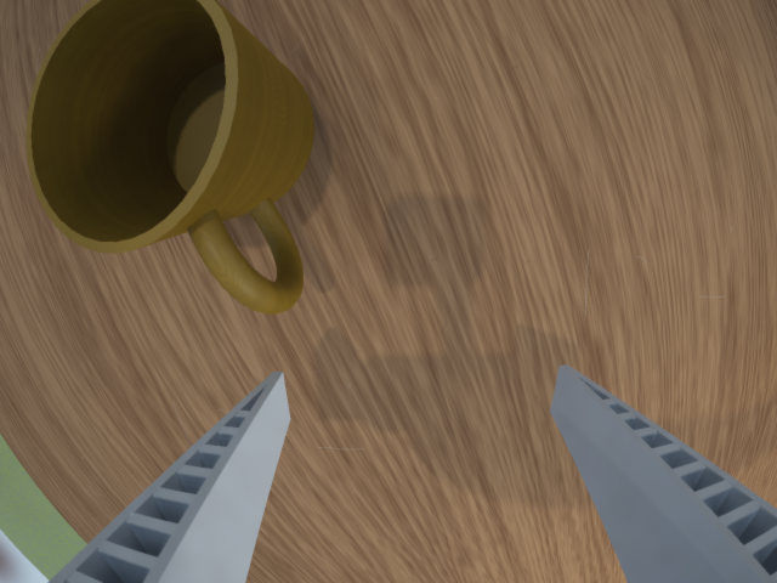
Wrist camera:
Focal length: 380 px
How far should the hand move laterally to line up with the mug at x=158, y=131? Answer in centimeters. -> 11.3 cm left
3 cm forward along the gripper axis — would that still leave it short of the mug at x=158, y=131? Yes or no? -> yes
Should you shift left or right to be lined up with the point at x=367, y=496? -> left
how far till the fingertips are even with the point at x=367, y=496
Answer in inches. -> 2.6 in
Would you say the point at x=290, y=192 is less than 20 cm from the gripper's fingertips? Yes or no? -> yes
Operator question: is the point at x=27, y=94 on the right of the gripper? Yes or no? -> no
